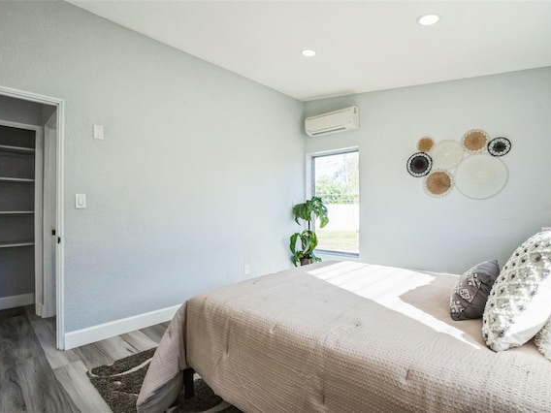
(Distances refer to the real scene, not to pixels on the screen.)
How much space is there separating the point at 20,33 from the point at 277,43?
78.9 inches

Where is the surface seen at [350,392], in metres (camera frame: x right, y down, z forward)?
(0.26, 0.65, 1.04)

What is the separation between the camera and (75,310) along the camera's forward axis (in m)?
2.36

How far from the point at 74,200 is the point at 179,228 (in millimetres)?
984

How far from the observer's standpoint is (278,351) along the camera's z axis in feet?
4.11

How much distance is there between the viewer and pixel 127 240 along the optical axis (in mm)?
2656

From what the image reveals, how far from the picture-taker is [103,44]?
2.49 m

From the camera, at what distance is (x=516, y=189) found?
10.4 feet

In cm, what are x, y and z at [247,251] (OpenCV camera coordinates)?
(-36, 58, 379)

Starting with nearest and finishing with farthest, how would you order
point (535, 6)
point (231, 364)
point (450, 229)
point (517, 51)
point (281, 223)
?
point (231, 364)
point (535, 6)
point (517, 51)
point (450, 229)
point (281, 223)

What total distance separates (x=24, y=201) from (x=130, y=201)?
1904 millimetres

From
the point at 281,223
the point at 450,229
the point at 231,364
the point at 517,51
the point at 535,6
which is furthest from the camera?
the point at 281,223

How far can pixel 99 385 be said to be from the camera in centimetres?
183

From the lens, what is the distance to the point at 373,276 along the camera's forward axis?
2105 mm

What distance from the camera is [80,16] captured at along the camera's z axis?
236cm

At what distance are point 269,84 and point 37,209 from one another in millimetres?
3070

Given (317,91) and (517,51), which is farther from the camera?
(317,91)

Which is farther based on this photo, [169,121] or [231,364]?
[169,121]

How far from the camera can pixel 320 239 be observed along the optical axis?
462cm

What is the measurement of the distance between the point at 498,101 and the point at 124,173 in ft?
12.7

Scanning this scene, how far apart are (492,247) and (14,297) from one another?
5.40 metres

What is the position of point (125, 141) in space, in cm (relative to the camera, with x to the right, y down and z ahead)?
(-135, -59, 264)

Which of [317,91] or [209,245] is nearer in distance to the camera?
[209,245]
